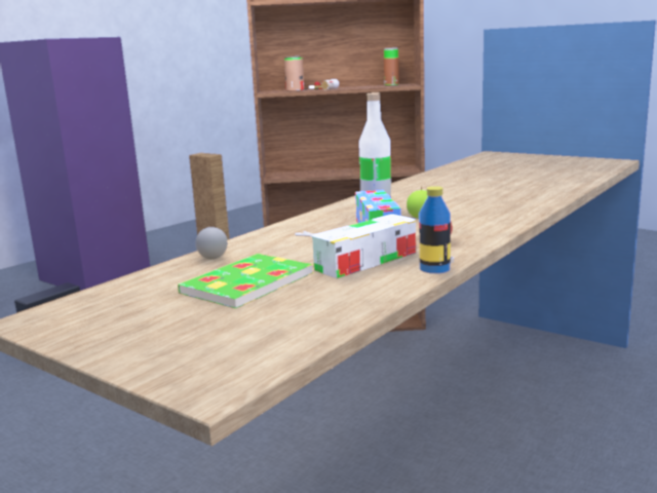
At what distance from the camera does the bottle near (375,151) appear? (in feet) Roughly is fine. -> Approximately 5 feet.
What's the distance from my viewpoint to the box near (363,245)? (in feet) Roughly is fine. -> The depth is 4 feet.
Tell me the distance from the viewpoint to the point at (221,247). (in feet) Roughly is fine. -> Roughly 5 feet from the viewpoint.
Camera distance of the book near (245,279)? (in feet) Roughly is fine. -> About 4 feet.
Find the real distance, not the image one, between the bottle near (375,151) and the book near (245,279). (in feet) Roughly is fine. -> Estimated: 2 feet.
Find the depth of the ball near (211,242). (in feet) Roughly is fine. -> About 5 feet from the camera.
